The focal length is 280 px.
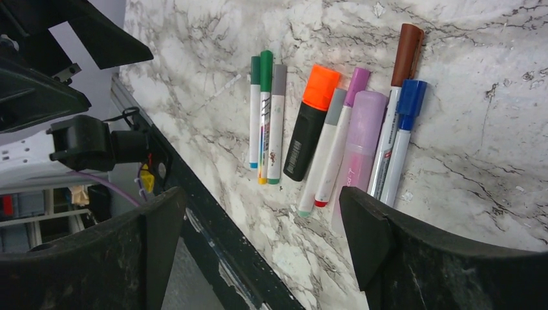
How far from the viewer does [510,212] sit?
162mm

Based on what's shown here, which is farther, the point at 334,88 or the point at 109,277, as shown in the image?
the point at 334,88

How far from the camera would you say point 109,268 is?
0.260 ft

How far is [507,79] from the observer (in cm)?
15.9

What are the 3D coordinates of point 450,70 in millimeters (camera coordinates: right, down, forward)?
(112, -56, 179)

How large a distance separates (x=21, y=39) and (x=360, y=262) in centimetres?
32.9

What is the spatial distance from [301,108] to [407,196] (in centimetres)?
11.4

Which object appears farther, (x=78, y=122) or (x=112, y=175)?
(x=112, y=175)

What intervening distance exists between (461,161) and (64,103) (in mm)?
281

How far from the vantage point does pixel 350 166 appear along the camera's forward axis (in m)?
0.218

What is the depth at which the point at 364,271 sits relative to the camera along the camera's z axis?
11.4 centimetres

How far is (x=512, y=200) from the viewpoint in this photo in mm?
161

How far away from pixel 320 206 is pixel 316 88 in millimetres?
104

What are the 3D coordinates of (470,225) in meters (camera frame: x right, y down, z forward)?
(0.124, 0.044, 0.176)

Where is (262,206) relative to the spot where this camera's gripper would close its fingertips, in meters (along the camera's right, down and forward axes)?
(-0.009, 0.040, 0.175)

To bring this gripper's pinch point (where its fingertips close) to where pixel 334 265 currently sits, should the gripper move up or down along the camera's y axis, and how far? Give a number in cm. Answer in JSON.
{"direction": "down", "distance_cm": 8.1}

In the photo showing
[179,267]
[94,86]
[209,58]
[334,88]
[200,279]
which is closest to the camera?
[334,88]

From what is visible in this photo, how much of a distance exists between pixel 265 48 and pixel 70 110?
0.622 ft

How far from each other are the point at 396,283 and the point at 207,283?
0.400 metres

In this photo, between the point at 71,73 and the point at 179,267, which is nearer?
the point at 71,73

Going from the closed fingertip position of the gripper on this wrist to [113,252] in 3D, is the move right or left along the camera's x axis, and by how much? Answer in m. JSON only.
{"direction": "left", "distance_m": 0.041}

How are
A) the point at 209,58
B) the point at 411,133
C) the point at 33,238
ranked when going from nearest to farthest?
the point at 411,133 → the point at 209,58 → the point at 33,238

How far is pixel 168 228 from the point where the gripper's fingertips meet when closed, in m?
0.050

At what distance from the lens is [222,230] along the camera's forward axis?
0.389 m

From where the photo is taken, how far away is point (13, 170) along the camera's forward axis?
0.427m

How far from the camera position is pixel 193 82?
0.419m

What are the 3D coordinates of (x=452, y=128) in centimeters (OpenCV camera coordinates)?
(11.4, -1.8, 18.1)
